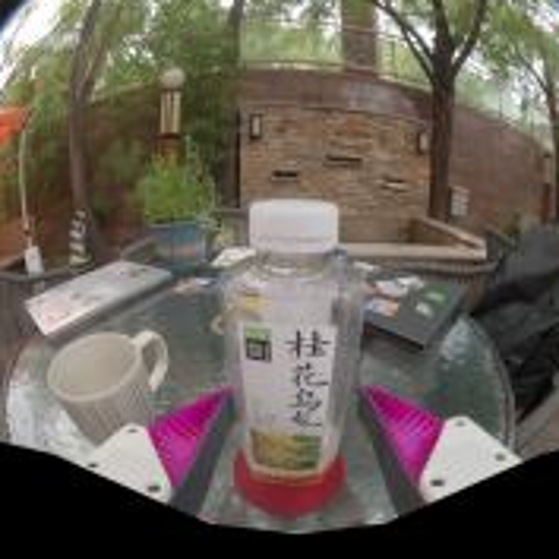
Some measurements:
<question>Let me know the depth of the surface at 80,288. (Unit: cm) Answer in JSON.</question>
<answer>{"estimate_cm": 45}</answer>
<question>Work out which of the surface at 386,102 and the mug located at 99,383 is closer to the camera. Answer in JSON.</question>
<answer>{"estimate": "mug located at 99,383"}</answer>
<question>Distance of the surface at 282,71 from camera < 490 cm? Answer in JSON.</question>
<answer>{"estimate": true}</answer>
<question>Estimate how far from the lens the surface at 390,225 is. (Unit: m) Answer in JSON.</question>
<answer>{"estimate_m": 3.23}</answer>
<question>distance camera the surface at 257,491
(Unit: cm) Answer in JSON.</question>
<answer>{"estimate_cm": 15}</answer>
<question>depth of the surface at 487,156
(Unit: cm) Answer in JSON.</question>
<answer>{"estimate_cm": 296}</answer>
